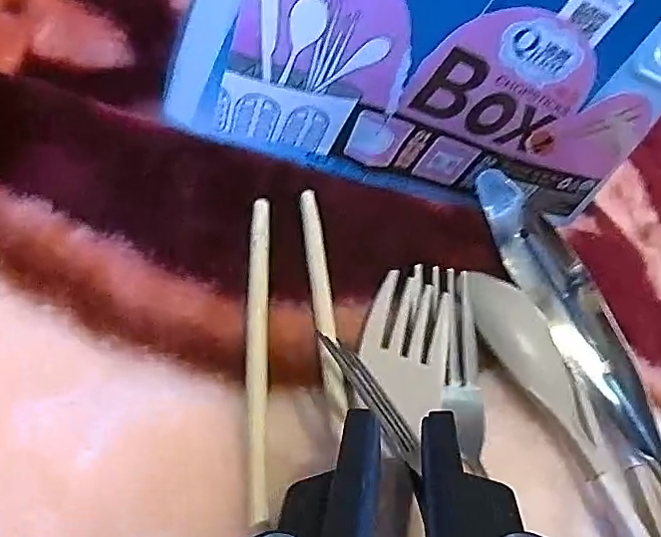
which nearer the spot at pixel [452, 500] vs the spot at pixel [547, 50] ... the spot at pixel [452, 500]
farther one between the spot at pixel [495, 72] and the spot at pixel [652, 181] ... the spot at pixel [652, 181]
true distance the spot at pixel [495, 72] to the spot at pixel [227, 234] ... 9.7 cm
